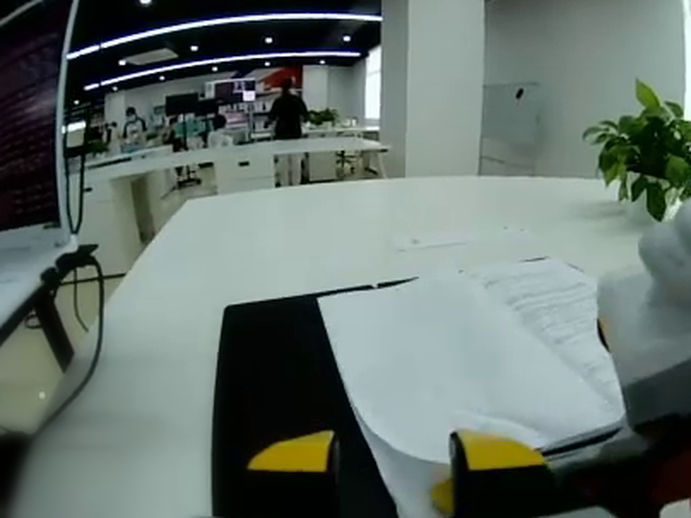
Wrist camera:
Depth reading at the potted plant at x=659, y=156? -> It's roughly 60 cm from the lens.
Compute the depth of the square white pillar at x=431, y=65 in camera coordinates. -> 256 cm.
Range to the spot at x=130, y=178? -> Close to 239 cm.
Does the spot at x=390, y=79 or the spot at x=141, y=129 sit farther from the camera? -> The spot at x=141, y=129 is further away.
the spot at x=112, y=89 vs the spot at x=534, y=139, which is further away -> That would be the spot at x=112, y=89.
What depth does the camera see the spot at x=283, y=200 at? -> Maybe 91 cm.
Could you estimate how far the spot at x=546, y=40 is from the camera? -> Roughly 257 cm.
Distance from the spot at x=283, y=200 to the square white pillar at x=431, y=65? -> Approximately 233 cm.
